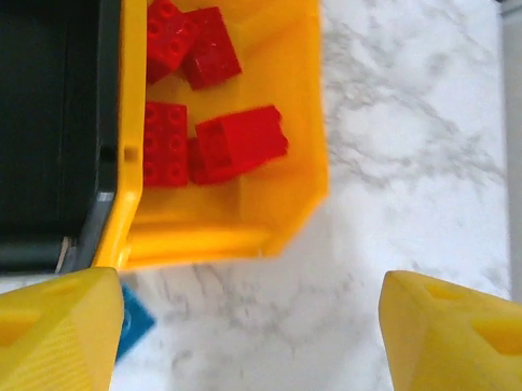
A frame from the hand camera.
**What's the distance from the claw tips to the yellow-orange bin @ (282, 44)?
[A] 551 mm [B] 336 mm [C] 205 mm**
[C]

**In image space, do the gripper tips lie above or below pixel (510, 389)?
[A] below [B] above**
[B]

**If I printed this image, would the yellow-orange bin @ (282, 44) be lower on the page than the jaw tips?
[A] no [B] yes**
[A]

